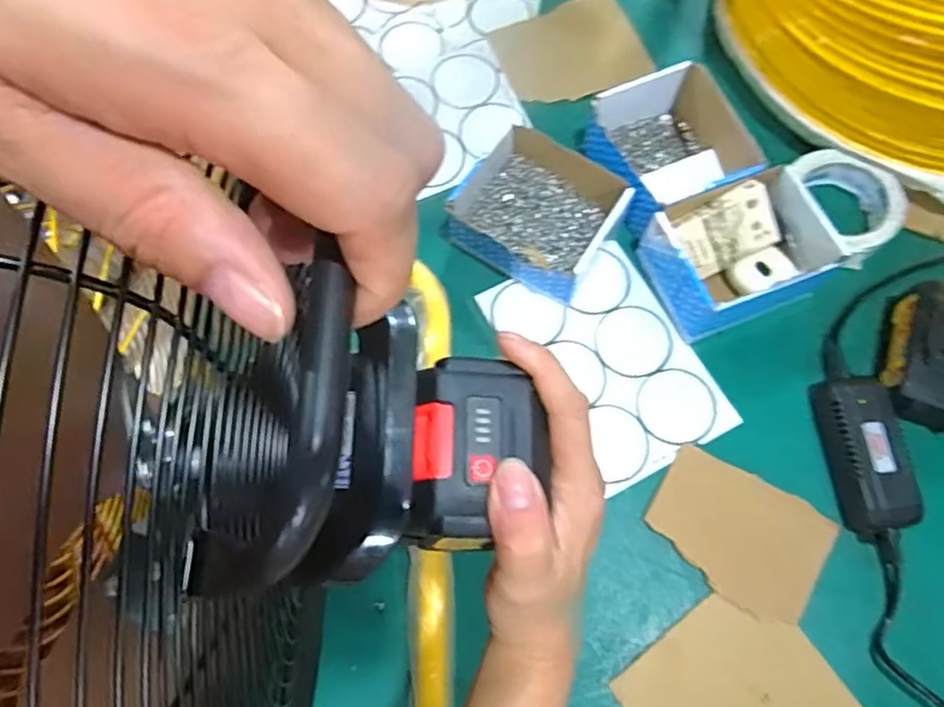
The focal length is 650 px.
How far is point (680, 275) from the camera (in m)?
0.54
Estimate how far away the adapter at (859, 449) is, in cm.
53.5
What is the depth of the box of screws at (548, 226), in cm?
59.6
